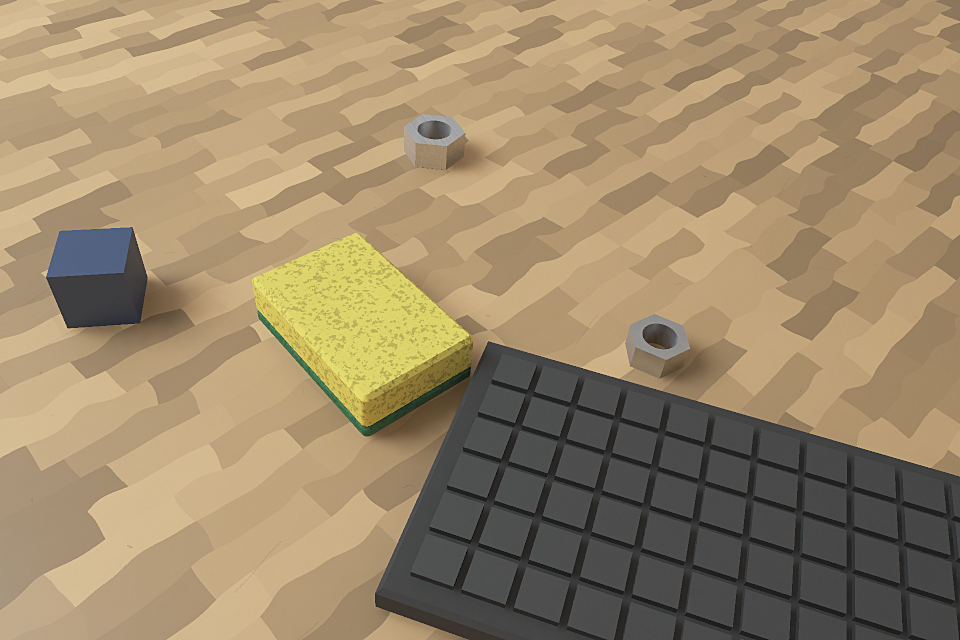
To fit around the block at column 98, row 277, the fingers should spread 4.5 cm.
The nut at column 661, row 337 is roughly 2.8 cm across.
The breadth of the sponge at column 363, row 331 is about 6.3 cm.
